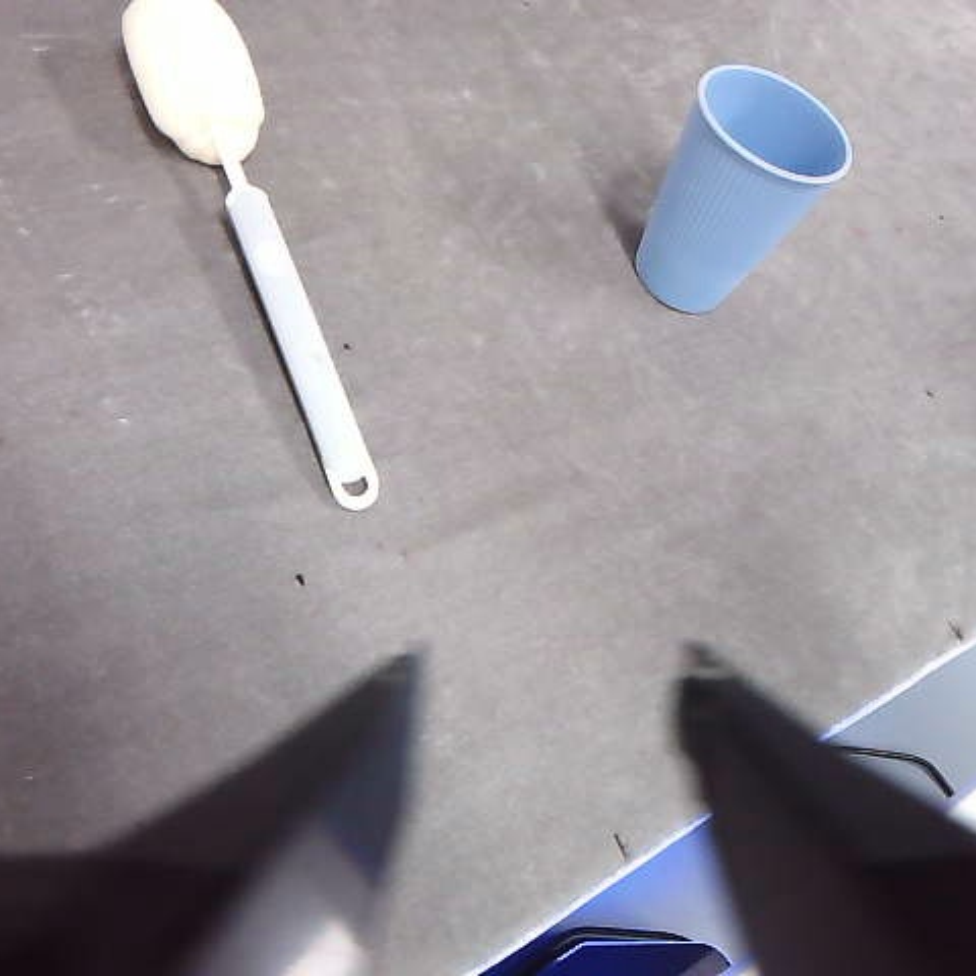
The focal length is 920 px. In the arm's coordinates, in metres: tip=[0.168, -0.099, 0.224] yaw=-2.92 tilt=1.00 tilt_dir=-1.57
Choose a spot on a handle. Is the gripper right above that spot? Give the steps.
Handle: at (348, 468)
Spot straight below the gripper: (340, 959)
Gap right in the image ≈ -0.022 m
Gap up in the image ≈ 0.177 m
Image right, in the arm's axes = (cos(yaw), sin(yaw)) = (cos(-2.92), sin(-2.92)) = (-0.976, -0.220)
Image up, in the arm's axes = (-sin(yaw), cos(yaw)) = (0.220, -0.976)
Move = gap right · image right + gap up · image up = -0.022 · (-0.976, -0.220) + 0.177 · (0.220, -0.976) = (0.060, -0.168) m
New position = tip + move = (0.168, -0.099) + (0.060, -0.168) = (0.228, -0.267) m
Distance to move = √(0.060² + (-0.168)²) = 0.178 m
Lined up (within 0.02 m)? 0.178 ≥ 0.02, so no
